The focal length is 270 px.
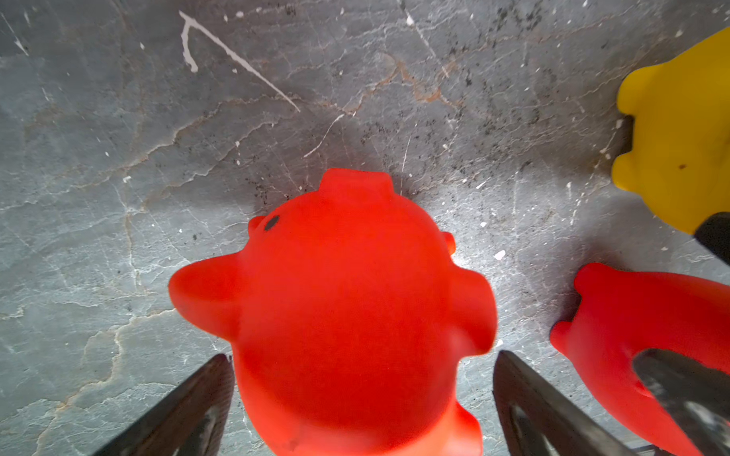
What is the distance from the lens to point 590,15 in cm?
15.7

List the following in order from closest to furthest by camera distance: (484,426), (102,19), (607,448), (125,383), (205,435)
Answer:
(607,448), (205,435), (102,19), (125,383), (484,426)

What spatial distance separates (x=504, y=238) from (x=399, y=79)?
0.123 metres

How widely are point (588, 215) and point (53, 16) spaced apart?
328 millimetres

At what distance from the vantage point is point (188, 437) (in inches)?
3.14

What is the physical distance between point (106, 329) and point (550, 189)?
303 mm

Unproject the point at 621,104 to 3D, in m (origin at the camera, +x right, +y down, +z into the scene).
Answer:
(0.166, -0.075, 0.173)

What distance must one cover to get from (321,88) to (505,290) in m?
0.183

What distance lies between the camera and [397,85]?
152 mm

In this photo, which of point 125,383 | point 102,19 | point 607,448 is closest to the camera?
point 607,448

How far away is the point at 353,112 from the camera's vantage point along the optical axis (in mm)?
153

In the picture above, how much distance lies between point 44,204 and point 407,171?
20.4 cm

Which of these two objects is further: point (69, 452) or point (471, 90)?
point (69, 452)

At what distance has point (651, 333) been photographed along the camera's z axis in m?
0.152

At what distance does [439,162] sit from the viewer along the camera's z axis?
0.168m

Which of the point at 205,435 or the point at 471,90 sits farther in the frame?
the point at 471,90

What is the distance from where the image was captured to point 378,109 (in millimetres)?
154

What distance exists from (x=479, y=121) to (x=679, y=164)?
103 millimetres

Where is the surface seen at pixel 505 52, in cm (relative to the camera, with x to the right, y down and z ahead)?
(8.3, -9.7, 15.6)

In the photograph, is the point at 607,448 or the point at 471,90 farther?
the point at 471,90

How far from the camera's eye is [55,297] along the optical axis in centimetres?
15.8

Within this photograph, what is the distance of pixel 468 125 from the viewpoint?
0.164 metres

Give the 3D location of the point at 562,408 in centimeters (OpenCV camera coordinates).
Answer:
(4.9, 4.1, 6.7)
